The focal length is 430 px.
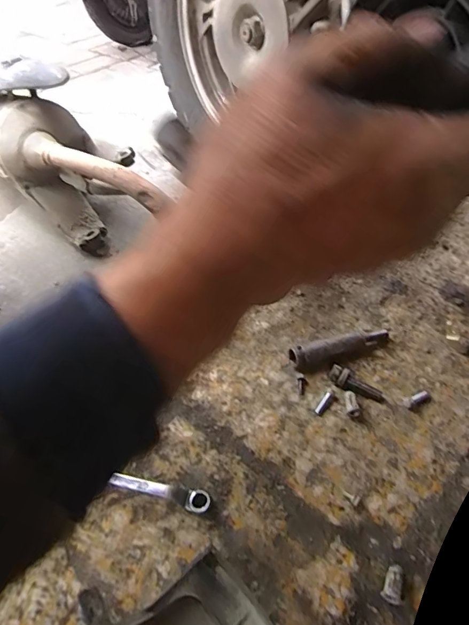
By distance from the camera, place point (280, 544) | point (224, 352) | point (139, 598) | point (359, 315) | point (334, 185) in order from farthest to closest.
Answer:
point (359, 315)
point (224, 352)
point (280, 544)
point (139, 598)
point (334, 185)

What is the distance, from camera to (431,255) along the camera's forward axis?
1.940 feet

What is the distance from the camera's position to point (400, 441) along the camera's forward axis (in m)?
0.395

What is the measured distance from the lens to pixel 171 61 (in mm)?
594

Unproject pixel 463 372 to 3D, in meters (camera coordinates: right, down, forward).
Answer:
(0.245, 0.064, 0.455)

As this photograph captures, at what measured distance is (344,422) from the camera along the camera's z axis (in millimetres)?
406

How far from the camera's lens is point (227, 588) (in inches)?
11.47

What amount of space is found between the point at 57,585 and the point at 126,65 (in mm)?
1714

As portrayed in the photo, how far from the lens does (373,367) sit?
0.452 m

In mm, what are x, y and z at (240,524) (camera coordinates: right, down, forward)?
(5, 168, 339)

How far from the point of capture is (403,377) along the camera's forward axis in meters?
0.445

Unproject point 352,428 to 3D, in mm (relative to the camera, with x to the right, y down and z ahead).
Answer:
(111, 109, 402)

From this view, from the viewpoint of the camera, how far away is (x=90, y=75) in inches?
60.32

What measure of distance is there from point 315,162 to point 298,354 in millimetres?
327

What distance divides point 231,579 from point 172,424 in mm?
141

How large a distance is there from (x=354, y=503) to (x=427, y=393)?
0.485ft

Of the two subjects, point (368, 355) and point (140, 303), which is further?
point (368, 355)

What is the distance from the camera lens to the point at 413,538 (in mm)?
339

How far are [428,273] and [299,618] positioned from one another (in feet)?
1.415

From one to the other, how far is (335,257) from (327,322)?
366 mm

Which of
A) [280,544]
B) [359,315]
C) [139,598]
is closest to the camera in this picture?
[139,598]

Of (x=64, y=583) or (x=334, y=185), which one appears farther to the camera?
(x=64, y=583)

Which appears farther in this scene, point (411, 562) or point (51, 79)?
point (51, 79)
